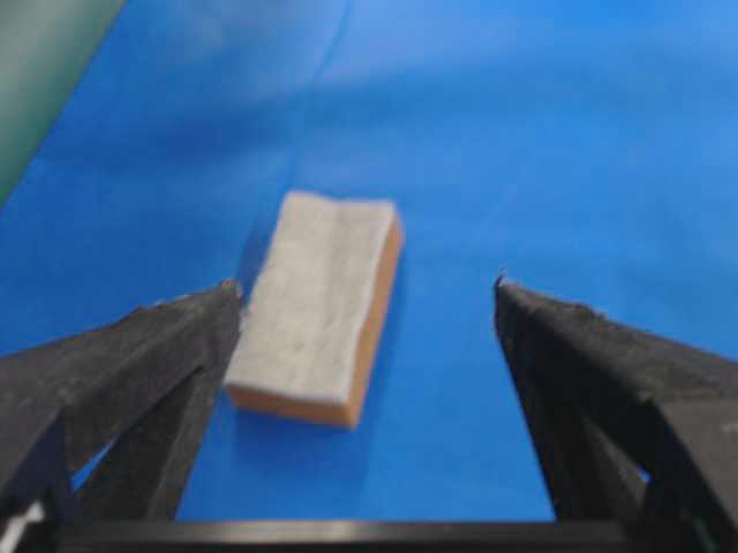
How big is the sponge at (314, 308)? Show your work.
True size ~ 10.2 cm
Endpoints: (287, 417), (342, 200)
Size in the image = sqrt((342 - 287)**2 + (417 - 200)**2) = 224 px
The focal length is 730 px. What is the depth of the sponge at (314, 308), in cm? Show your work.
Distance = focal length * true size / size in the image = 730 * 10.2 / 224 = 33.2 cm
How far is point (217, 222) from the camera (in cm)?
38.5
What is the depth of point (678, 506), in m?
0.087
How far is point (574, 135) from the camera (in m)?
0.393
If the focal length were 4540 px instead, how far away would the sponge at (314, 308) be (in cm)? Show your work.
Distance = focal length * true size / size in the image = 4540 * 10.2 / 224 = 206.7 cm
